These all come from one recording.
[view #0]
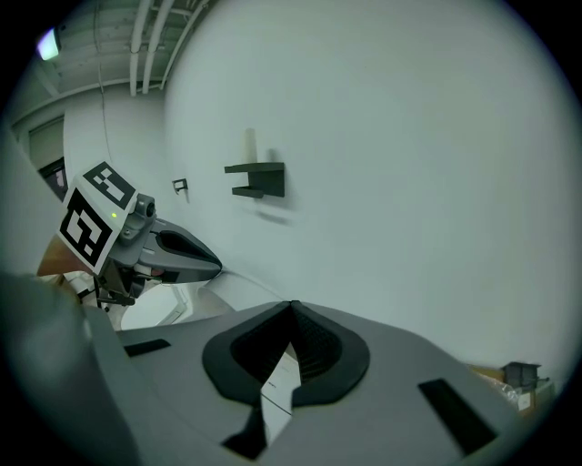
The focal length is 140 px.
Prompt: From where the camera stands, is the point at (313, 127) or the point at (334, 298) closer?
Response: The point at (313, 127) is the nearer one.

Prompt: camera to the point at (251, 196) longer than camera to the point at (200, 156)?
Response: No.

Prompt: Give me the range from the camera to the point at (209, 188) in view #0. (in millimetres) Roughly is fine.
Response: I'd say 693 mm.

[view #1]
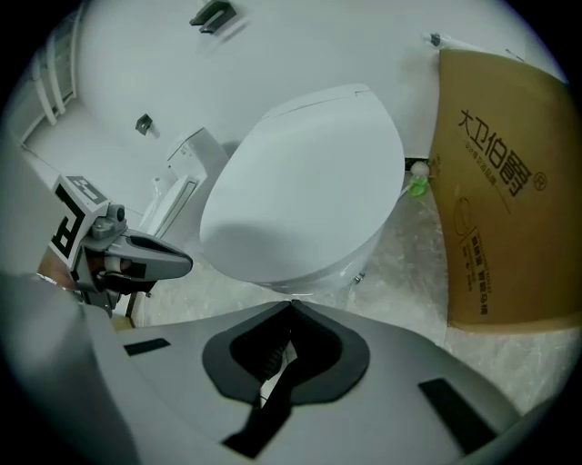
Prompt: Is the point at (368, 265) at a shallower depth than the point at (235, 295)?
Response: Yes.

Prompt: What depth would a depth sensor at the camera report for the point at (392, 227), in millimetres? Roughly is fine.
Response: About 514 mm.

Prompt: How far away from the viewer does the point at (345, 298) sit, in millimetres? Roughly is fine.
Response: 466 mm from the camera.

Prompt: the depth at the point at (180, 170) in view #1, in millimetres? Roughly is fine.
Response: Maybe 715 mm.

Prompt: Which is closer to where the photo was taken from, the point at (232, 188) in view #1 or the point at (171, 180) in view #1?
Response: The nearer one is the point at (232, 188) in view #1.

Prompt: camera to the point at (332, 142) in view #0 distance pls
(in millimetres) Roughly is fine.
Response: 255 mm from the camera.

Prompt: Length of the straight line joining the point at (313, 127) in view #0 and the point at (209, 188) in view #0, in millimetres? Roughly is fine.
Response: Best guess: 674 mm.

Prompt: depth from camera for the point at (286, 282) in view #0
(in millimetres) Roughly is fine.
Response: Looks like 541 mm.

